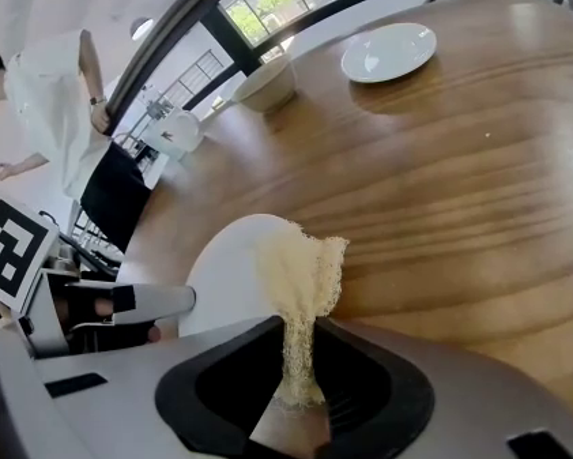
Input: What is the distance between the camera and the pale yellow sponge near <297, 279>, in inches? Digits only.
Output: 4
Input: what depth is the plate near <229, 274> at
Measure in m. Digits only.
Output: 0.17
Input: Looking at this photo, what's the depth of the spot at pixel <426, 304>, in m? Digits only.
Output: 0.09
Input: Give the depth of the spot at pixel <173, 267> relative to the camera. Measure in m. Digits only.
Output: 0.27
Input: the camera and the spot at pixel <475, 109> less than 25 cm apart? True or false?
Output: True.
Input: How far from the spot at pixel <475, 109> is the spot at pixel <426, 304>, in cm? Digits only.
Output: 15
